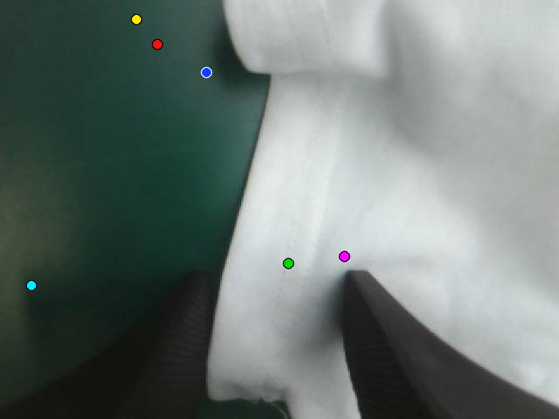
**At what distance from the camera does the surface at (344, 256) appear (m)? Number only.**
0.119

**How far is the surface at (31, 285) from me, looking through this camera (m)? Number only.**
0.109

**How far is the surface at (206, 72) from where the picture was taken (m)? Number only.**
0.109

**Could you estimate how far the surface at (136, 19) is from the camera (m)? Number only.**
0.105

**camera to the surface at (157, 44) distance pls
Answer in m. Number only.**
0.106

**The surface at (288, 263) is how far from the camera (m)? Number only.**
0.116

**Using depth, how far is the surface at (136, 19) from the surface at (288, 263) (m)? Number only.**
0.072

